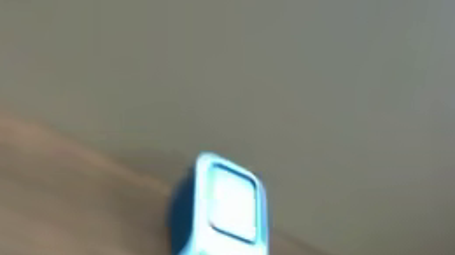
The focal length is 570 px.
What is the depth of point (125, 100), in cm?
61.5
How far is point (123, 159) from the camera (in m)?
0.669
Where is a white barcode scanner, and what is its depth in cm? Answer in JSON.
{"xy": [219, 203], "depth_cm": 57.8}
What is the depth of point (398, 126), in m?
0.652
